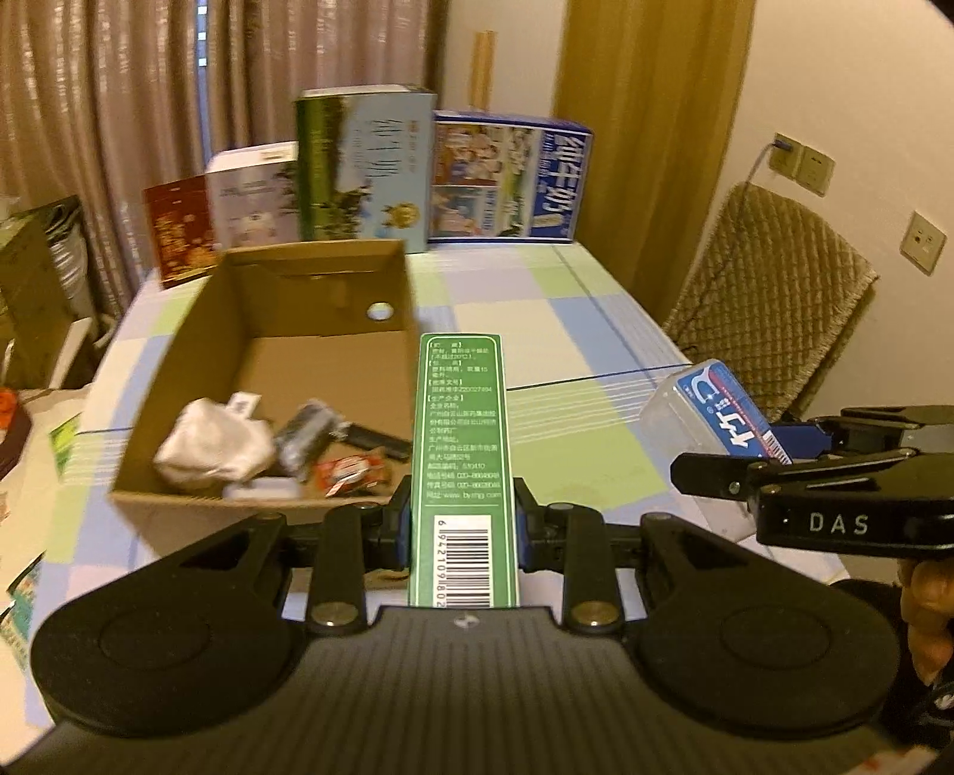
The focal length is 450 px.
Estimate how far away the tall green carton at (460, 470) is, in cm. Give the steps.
Physical size ≈ 2.8 cm
Opposite edges: (412, 470), (510, 470)
Size in the image = 510 - 412 = 98 px
Distance = focal length × physical size / size in the image = 450 × 2.8 / 98 = 12.9 cm
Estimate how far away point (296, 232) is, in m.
0.625
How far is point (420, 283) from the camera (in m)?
0.651
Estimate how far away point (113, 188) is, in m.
1.097
